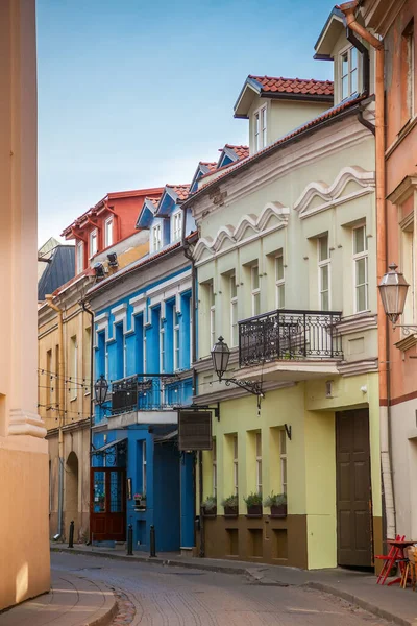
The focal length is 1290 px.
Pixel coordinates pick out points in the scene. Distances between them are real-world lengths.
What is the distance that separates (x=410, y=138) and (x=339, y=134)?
3.85 m

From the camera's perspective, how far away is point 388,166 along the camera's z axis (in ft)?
72.7

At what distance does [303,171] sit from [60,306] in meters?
22.5

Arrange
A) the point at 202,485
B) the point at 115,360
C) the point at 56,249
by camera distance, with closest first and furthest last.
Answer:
the point at 202,485 → the point at 115,360 → the point at 56,249

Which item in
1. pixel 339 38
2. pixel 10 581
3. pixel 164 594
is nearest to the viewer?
pixel 10 581

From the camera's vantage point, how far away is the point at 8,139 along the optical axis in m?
17.8

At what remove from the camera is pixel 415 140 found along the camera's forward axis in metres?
19.9

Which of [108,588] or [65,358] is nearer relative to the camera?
[108,588]

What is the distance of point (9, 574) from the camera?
15570mm

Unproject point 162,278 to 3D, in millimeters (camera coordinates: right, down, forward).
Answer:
(-1287, -969, 35688)

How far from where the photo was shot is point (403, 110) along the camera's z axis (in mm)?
21016

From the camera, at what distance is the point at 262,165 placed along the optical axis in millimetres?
27688

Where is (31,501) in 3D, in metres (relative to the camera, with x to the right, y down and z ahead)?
(-2.33, 2.49, 17.00)

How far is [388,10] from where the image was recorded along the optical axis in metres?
21.3

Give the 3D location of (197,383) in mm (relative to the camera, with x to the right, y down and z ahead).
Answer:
(-275, 1770, 32375)

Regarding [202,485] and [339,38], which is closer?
[339,38]

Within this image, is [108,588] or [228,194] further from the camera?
[228,194]

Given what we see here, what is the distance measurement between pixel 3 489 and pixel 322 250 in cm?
1153

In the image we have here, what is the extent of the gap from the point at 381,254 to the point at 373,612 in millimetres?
7522

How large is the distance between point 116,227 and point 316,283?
19.5 metres

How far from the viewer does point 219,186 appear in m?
30.2

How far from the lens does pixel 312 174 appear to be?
83.6 feet

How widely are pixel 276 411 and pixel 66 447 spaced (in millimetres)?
20289
